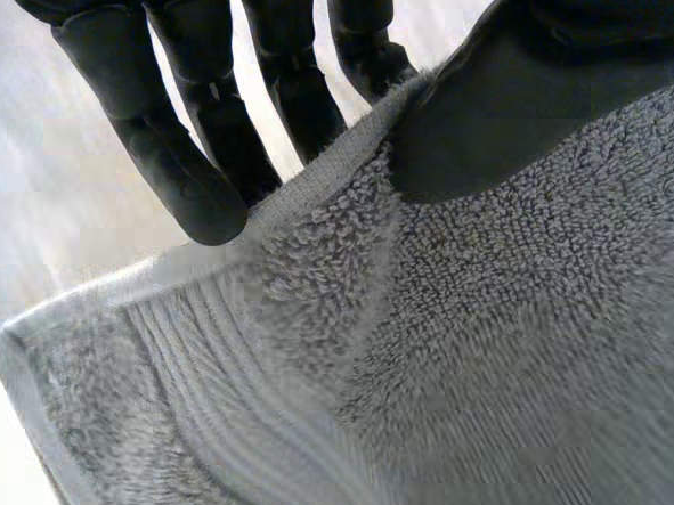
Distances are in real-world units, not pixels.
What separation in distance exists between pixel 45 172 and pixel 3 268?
0.458 feet

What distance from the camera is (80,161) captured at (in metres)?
0.609

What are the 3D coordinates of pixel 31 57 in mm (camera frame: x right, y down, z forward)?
(-432, -276, 624)

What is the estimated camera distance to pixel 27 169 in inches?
24.06

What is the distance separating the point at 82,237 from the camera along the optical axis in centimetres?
59.6

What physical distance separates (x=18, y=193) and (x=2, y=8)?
0.271 metres

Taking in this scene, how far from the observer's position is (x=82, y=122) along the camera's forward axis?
61.6cm

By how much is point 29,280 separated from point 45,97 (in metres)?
0.257

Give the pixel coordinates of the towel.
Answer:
[484,350]

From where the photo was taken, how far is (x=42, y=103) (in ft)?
2.027

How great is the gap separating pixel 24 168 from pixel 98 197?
11.8 centimetres

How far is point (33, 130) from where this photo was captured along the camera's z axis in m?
0.614

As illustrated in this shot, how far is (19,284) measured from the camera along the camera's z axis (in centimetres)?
59.1

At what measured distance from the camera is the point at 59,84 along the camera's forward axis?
2.038 ft

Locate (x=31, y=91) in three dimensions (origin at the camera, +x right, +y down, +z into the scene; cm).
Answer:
(-42.8, -22.6, 61.9)
